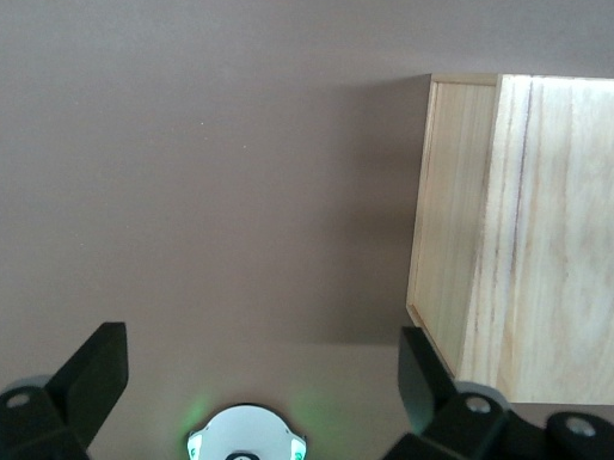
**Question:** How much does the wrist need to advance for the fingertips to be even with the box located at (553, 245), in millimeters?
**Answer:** 289 millimeters

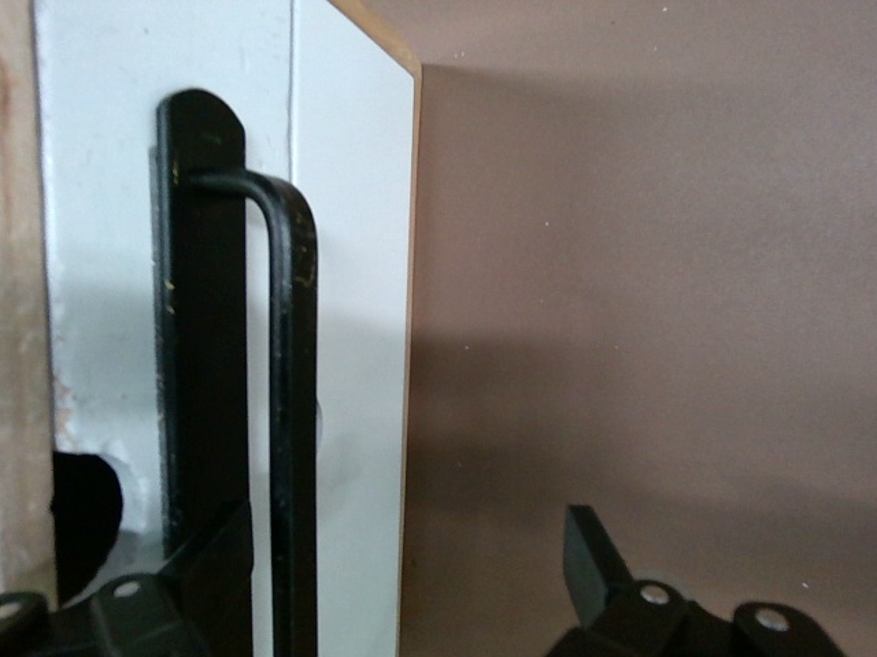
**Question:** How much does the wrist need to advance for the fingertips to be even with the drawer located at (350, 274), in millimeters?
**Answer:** 73 millimeters

